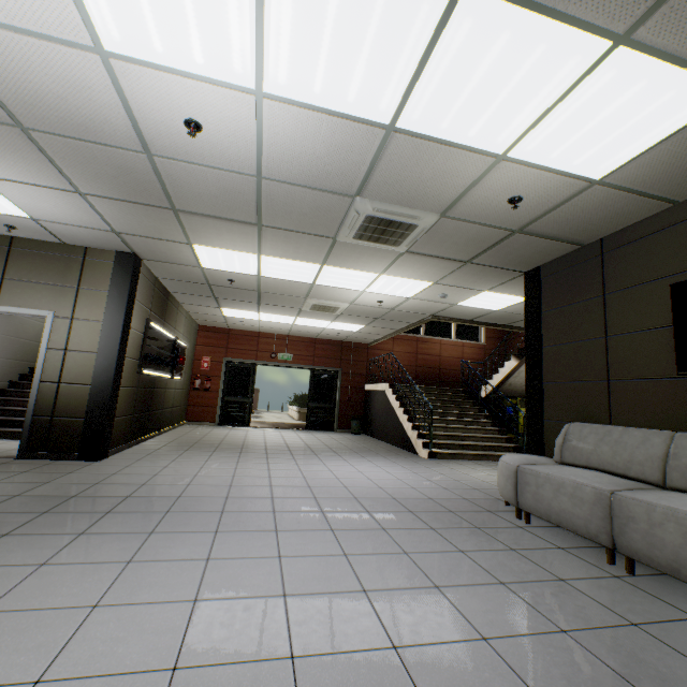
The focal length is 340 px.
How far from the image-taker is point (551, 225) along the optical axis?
3.91 m

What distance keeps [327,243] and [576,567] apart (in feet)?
14.1

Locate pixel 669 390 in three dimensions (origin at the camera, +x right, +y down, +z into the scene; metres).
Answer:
(3.10, 0.44, 3.27)

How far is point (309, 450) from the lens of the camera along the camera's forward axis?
7641 millimetres

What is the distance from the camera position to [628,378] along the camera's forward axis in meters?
3.64

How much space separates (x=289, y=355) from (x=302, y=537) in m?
9.50

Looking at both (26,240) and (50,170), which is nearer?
(50,170)

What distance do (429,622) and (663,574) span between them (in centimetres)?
221

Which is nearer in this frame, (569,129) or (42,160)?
(569,129)

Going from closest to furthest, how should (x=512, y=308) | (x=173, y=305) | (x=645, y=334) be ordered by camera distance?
(x=645, y=334) → (x=512, y=308) → (x=173, y=305)

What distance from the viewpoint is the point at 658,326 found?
342 centimetres

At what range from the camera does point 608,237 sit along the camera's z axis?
4.04 m

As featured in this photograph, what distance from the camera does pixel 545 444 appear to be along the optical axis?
4582 mm

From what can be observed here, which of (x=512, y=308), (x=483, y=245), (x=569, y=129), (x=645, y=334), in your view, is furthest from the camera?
(x=512, y=308)

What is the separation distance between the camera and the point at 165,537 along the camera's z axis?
8.94ft

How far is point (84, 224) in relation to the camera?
4.74 m

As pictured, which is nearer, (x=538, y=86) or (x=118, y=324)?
(x=538, y=86)

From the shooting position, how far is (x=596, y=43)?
77.5 inches

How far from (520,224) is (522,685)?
3952mm

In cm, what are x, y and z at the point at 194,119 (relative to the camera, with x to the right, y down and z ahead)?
(-119, -179, 274)

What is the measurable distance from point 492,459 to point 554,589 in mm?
6108

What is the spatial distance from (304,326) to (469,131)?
8.36 metres

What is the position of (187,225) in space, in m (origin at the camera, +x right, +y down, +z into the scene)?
(-2.07, -1.56, 4.55)
